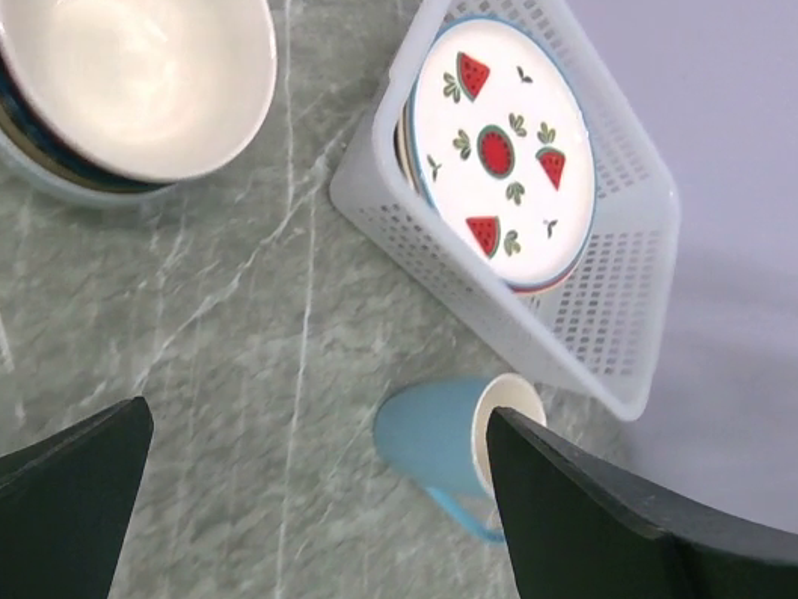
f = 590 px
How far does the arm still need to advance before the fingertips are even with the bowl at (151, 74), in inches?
7.5 inches ahead.
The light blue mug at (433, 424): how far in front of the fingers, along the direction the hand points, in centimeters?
12.7 centimeters ahead.
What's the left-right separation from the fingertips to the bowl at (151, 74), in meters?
It's 0.085 meters left.
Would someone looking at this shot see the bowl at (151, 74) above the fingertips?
Yes.
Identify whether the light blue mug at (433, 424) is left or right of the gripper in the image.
Going by the photo, right.
